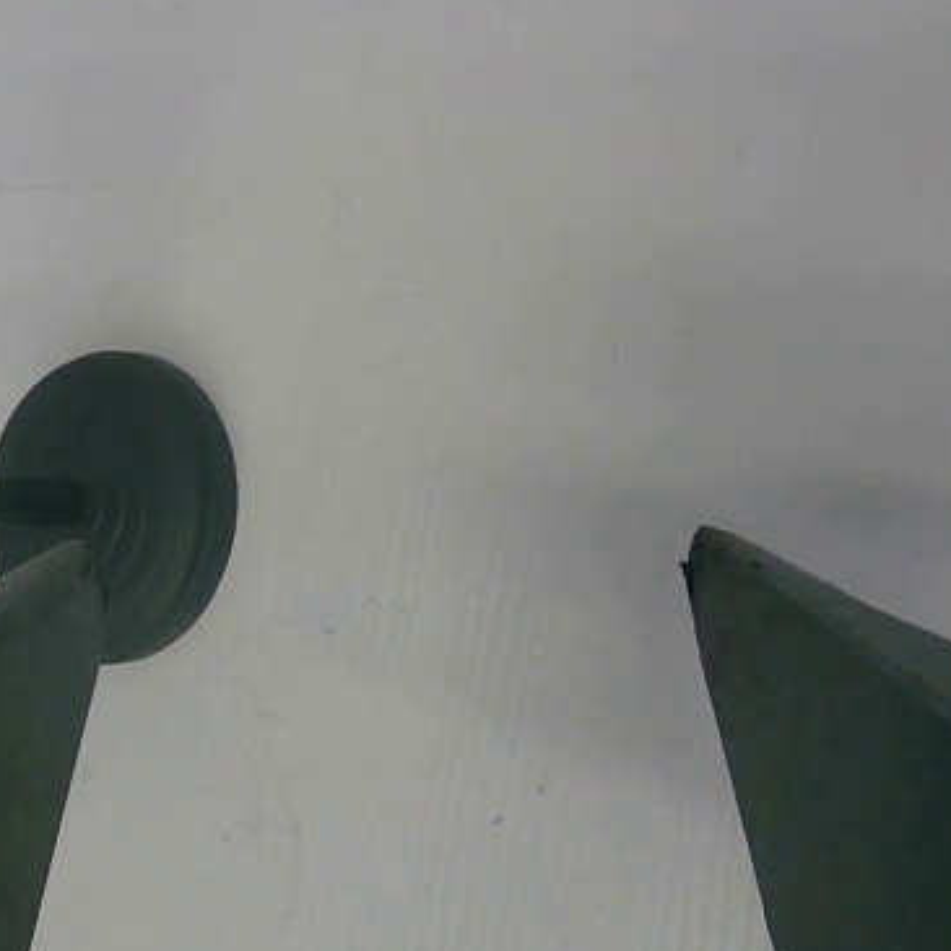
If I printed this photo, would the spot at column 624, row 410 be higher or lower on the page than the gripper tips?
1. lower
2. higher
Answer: 2
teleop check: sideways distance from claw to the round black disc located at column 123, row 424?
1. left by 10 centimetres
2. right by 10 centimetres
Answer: 1
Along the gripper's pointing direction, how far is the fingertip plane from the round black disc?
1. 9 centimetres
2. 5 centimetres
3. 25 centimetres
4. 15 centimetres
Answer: 4
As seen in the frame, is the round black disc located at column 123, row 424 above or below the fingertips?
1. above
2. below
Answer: 1
